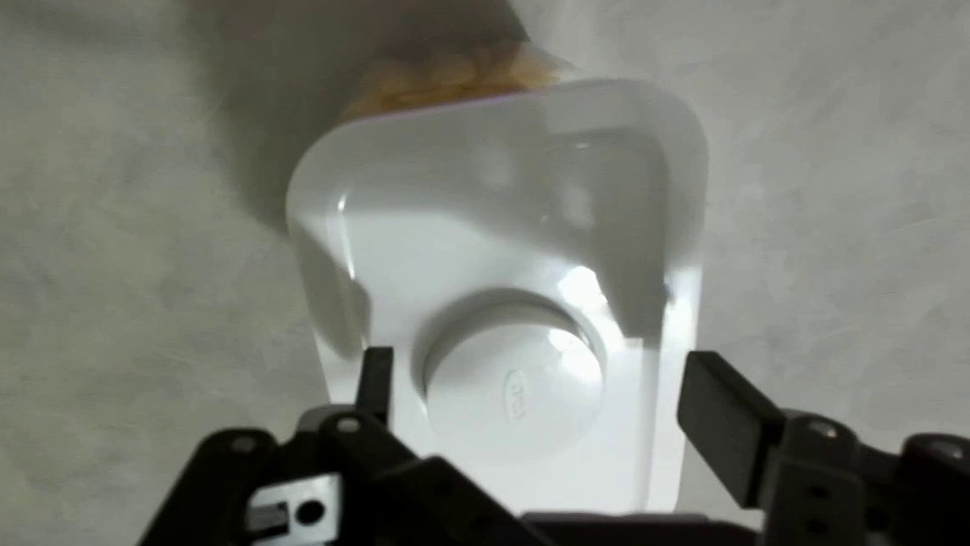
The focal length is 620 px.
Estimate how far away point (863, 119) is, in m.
0.32
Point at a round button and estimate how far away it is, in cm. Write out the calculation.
Pixel: (512, 365)
Edges: (426, 397), (601, 368)
Size in pixels = sqrt((601 - 426)^2 + (397 - 368)^2) = 177 px
Actual size ≈ 5.3 cm
Depth = focal length * actual size / size in pixels = 620 * 5.3 / 177 = 18.6 cm
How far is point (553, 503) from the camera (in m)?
0.21
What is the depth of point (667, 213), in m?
0.17
